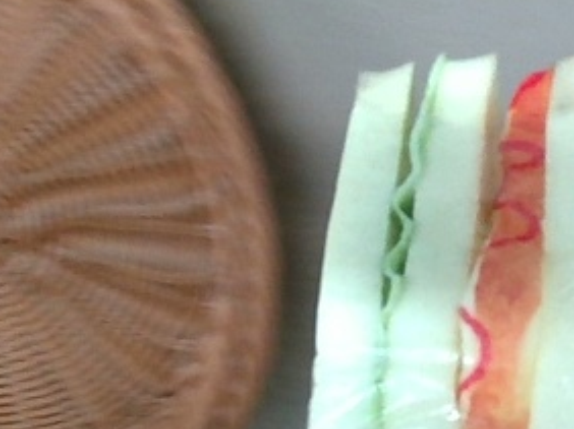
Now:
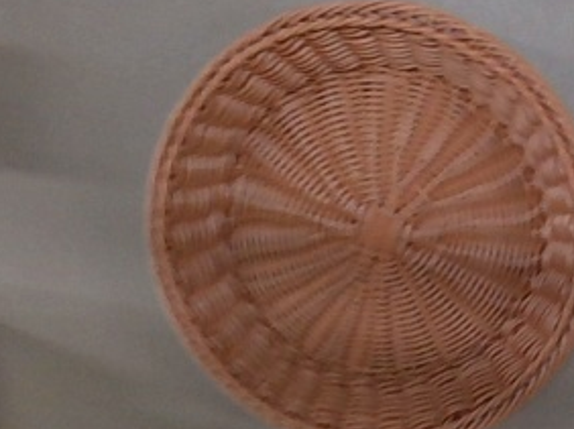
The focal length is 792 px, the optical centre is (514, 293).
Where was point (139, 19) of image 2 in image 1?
out of view
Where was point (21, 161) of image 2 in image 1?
out of view
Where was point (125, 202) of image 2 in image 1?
out of view
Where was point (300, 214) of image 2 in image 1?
out of view
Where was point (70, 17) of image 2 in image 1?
out of view
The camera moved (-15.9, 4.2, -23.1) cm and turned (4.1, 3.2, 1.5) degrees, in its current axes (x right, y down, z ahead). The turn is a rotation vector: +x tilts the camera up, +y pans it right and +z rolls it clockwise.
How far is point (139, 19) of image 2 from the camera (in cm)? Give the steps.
Match in image 1: out of view, so can't triangulate
Estimated depth ~ 52.6 cm
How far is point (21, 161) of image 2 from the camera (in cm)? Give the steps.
Match in image 1: out of view, so can't triangulate
Estimated depth ~ 54.8 cm
